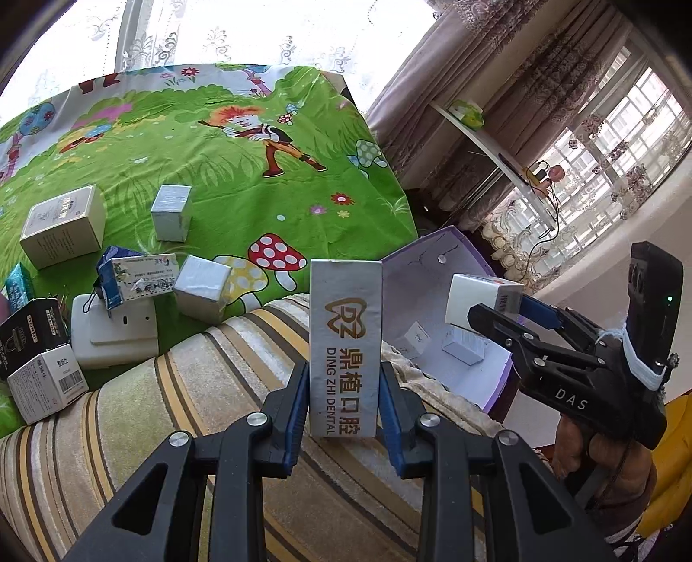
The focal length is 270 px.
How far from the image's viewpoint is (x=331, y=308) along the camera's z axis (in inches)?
4.07

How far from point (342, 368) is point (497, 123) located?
1692 mm

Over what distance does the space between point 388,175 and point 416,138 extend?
84.1cm

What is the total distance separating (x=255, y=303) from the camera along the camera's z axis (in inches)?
9.48

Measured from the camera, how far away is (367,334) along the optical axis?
105mm

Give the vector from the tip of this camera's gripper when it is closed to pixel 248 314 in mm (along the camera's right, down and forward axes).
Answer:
(-75, -22, 77)

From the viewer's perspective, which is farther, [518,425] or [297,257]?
[518,425]

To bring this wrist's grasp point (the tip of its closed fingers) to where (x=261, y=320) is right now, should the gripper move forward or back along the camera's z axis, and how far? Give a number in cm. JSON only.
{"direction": "forward", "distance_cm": 6.3}

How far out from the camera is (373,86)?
0.794 metres

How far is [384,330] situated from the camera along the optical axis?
0.416 m

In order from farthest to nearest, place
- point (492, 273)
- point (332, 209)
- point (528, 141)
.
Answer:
point (528, 141) > point (492, 273) > point (332, 209)

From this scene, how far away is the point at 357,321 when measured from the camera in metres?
0.104

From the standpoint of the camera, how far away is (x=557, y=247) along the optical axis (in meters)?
1.202

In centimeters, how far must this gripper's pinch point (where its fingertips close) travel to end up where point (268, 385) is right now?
4.3

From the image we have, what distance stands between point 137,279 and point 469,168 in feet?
5.650

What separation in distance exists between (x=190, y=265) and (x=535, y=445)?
1192mm

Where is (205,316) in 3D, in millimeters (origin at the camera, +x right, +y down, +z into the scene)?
(-111, 14, 199)

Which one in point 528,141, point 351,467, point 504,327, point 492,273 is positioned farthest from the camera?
point 528,141

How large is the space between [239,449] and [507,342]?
15.2 cm

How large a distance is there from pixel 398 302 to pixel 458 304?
0.278 m

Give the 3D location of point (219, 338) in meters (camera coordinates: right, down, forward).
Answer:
(-0.084, 0.027, 0.170)

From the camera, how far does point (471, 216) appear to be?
5.023 ft

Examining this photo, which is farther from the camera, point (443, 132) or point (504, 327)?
point (443, 132)

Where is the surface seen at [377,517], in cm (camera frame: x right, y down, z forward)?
(1.7, 10.0, 9.1)

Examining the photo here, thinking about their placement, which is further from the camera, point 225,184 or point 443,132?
point 443,132

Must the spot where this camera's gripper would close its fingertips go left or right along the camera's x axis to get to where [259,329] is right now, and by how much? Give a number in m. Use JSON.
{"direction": "left", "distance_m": 0.058}

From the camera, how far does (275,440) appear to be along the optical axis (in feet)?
0.234
